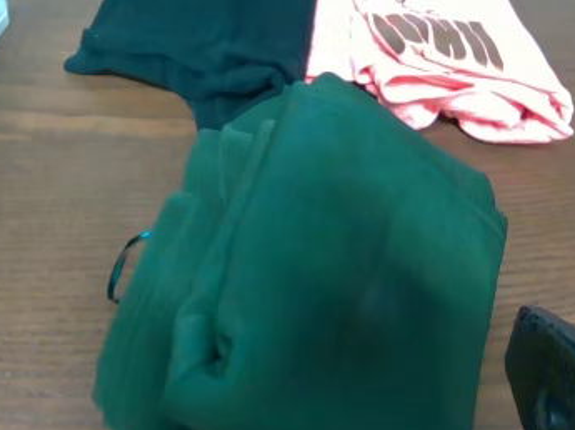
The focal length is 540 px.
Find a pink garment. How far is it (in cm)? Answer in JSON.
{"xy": [420, 35], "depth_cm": 32.3}
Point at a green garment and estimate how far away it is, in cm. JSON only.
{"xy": [295, 342], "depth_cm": 17.0}
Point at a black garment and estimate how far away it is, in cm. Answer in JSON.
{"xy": [199, 32], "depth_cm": 36.3}
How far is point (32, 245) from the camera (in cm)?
26.3
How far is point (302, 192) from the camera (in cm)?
19.2
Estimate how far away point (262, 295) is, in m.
0.170
